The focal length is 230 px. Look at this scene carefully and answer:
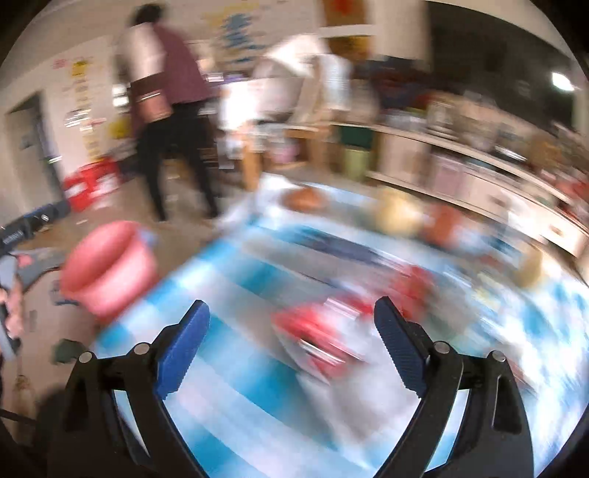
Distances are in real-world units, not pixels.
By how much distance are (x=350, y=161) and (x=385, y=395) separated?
1.534 metres

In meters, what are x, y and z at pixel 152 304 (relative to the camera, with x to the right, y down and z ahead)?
(-0.202, 0.093, 0.275)

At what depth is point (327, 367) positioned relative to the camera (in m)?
0.191

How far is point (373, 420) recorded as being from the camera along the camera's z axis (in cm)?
15.0

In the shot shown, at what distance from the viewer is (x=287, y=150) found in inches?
71.22

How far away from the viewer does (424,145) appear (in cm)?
106.9

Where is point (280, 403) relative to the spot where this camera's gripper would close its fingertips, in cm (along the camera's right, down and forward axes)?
(-1.2, 12.2, 4.7)

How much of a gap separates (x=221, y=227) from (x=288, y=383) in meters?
0.315

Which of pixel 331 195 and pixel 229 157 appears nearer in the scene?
pixel 331 195

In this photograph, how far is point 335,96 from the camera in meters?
1.179

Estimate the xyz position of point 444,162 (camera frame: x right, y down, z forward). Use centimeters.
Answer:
(86.8, -43.9, 100.8)

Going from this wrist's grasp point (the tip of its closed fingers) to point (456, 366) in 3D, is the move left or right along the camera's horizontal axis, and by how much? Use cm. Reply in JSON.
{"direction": "right", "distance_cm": 5.5}

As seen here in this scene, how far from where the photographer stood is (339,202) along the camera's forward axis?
457 millimetres

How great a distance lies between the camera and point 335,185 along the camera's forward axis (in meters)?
1.501

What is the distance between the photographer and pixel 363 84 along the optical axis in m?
1.209

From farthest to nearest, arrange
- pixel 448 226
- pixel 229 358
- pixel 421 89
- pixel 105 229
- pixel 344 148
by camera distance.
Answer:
pixel 344 148 → pixel 421 89 → pixel 105 229 → pixel 448 226 → pixel 229 358

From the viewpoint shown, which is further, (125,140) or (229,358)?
(125,140)

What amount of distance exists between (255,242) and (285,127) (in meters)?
1.202

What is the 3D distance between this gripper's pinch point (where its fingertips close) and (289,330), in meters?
0.105

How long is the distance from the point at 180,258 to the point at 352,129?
1328 millimetres

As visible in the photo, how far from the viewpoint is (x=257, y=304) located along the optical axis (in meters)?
0.275

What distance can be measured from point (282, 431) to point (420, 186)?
1.430m

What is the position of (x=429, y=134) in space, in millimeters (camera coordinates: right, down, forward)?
(805, -620, 1036)

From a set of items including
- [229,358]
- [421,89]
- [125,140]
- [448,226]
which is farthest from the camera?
[125,140]

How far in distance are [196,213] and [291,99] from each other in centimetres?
96.7

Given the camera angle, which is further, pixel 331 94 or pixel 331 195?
pixel 331 94

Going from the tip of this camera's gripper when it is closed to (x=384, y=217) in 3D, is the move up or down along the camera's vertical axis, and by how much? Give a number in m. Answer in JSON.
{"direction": "up", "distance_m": 0.073}
